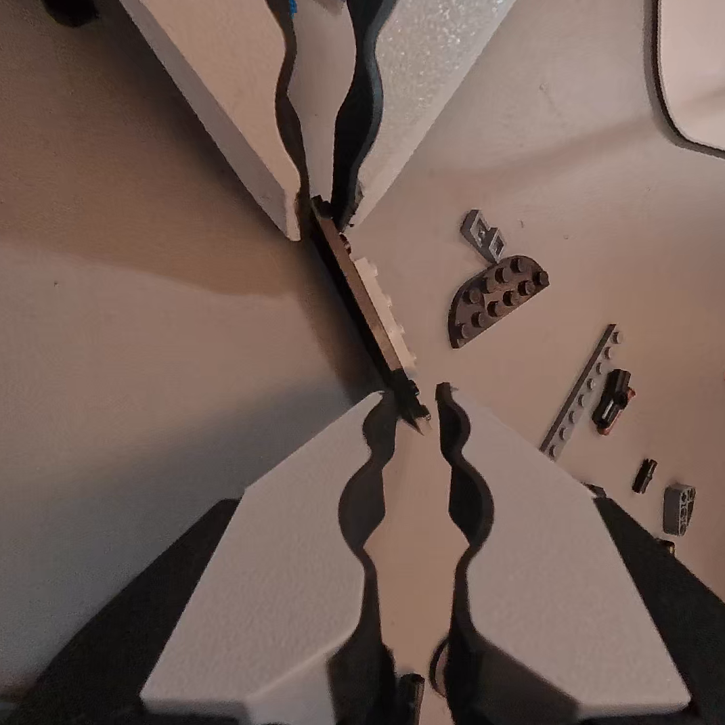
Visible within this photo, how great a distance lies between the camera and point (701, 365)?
0.846ft

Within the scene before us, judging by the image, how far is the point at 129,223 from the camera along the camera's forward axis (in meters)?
0.13

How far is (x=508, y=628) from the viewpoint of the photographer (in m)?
0.07

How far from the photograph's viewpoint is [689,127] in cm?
23.8

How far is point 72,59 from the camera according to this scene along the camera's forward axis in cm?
12.4

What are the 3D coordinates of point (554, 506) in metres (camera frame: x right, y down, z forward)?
(0.033, 0.025, 0.087)

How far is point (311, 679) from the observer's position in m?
0.06

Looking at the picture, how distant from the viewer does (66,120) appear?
12.3 centimetres

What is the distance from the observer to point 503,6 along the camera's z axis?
0.10 metres

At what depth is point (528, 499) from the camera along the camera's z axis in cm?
8.9
